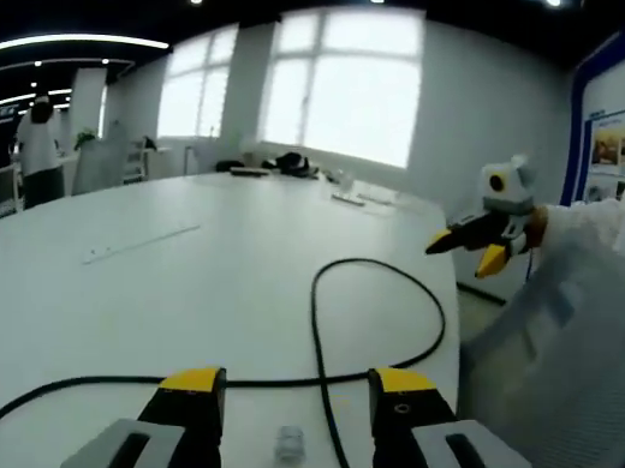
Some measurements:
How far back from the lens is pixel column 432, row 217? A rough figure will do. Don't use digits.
One hundred twenty centimetres.
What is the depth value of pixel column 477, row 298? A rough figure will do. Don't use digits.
Two hundred eighteen centimetres.
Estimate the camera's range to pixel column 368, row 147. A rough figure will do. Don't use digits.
Two hundred twenty-seven centimetres.
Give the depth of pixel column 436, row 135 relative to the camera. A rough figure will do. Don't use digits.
One hundred ninety-six centimetres.
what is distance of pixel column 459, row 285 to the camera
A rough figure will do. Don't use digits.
Two hundred twenty-eight centimetres.
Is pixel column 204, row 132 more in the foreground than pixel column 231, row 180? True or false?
False.
